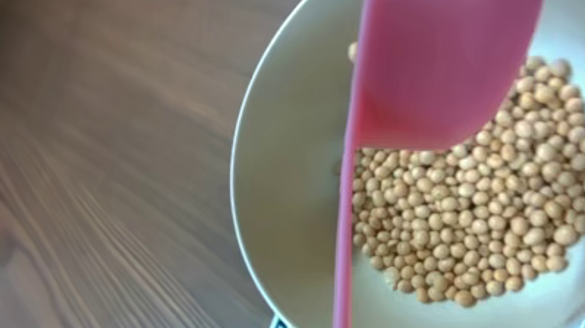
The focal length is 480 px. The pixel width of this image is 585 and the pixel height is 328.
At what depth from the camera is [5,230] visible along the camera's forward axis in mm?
606

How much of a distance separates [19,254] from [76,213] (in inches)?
4.74

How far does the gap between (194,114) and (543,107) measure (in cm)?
29.6

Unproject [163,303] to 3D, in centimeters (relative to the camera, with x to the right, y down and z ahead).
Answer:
(-10.4, 11.4, 38.9)

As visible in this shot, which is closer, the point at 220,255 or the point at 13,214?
the point at 220,255

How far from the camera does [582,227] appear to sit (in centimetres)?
17.2

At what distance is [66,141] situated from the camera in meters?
0.557

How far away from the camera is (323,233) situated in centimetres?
23.8

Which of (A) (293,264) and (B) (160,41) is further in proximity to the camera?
(B) (160,41)

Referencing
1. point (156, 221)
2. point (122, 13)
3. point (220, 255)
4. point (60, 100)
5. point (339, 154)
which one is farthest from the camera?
point (60, 100)

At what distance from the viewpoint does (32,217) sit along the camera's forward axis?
567mm

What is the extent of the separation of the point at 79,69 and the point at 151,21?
132 mm

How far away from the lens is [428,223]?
0.213 m

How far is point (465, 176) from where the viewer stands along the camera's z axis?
202 mm

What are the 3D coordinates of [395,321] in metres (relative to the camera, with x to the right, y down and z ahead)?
(0.044, 0.067, 0.195)

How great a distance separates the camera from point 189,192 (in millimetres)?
400

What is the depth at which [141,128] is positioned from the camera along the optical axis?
1.533 feet

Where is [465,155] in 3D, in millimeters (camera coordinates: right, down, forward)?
(77, -4, 206)

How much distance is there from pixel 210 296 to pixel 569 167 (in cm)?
26.5

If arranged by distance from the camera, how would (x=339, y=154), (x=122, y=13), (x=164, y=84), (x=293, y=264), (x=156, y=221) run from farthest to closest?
(x=122, y=13)
(x=164, y=84)
(x=156, y=221)
(x=339, y=154)
(x=293, y=264)

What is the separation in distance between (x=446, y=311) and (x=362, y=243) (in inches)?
2.13

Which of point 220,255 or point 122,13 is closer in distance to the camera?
point 220,255

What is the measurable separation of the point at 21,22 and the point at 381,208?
26.89 inches
